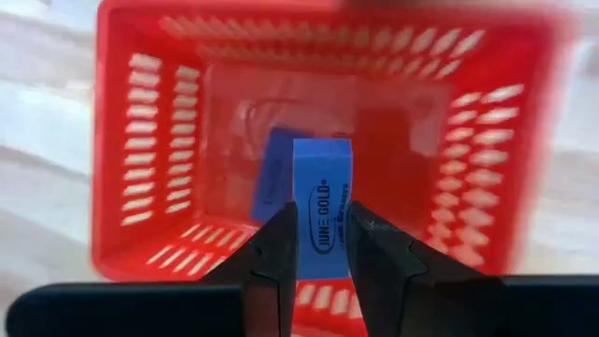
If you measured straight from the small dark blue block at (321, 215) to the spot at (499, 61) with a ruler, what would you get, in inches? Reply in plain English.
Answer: Straight-line distance, the small dark blue block at (321, 215) to the spot at (499, 61): 3.1 in.
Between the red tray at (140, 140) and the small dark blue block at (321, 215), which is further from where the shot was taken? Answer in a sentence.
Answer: For the small dark blue block at (321, 215) versus the red tray at (140, 140), the deeper object is the red tray.
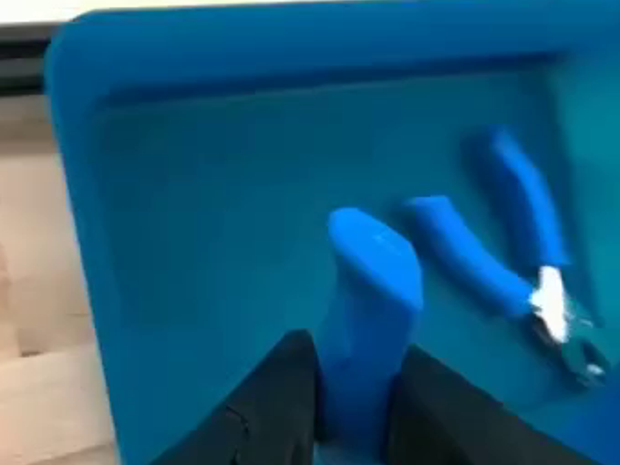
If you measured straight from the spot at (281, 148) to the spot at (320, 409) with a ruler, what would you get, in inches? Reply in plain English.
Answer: Straight-line distance, the spot at (281, 148) to the spot at (320, 409): 6.8 in.
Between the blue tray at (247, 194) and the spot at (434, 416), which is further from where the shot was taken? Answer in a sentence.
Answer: For the spot at (434, 416) versus the blue tray at (247, 194), the deeper object is the blue tray at (247, 194).
